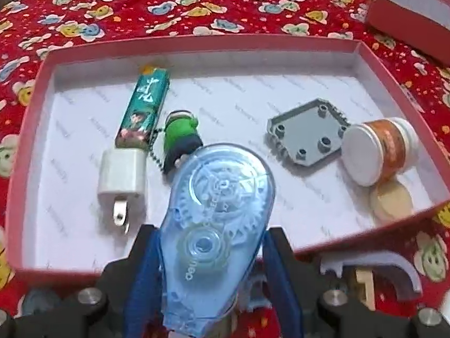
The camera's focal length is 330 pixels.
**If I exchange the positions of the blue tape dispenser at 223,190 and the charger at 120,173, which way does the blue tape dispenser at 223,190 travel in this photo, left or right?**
left

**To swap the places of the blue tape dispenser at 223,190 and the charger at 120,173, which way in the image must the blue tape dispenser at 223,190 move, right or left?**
left

